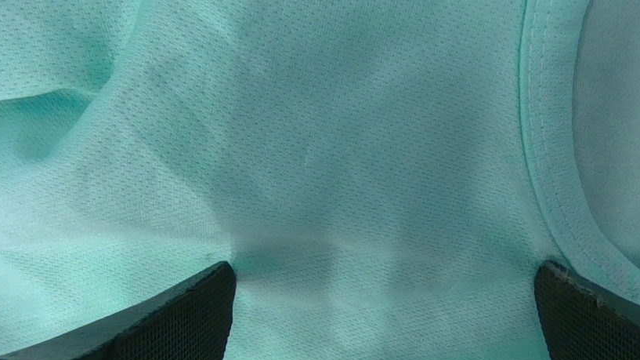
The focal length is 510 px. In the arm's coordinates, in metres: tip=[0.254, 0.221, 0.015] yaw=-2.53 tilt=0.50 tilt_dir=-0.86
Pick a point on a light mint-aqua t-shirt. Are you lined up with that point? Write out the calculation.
Light mint-aqua t-shirt: at (377, 114)
Going straight down, the gripper lands at: (387, 269)
Offset right in the picture ≈ -0.001 m
Offset up in the picture ≈ 0.047 m
Picture right, in the arm's axes = (cos(yaw), sin(yaw)) = (cos(-2.53), sin(-2.53)) = (-0.819, -0.574)
Picture up, in the arm's axes = (-sin(yaw), cos(yaw)) = (0.574, -0.819)
Move = offset right * picture right + offset up * picture up = -0.001 * (-0.819, -0.574) + 0.047 * (0.574, -0.819) = (0.028, -0.038) m
Target = tip + move = (0.254, 0.221) + (0.028, -0.038) = (0.282, 0.183) m
Length of the move = sqrt(0.028^2 + (-0.038)^2) = 0.047 m
Lined up (within 0.02 m)? 0.047 >= 0.02, so no
